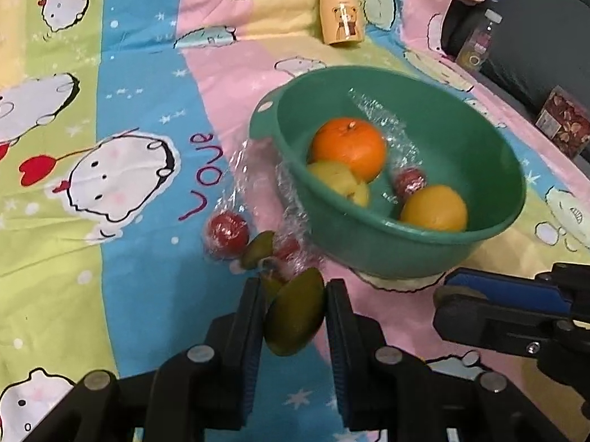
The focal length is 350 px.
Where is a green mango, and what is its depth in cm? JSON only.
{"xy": [293, 318], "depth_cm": 10.6}
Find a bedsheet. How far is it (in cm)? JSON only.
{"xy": [74, 85], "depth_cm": 34.8}
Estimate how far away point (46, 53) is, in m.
0.370
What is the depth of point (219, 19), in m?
0.477
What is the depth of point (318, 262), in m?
0.231
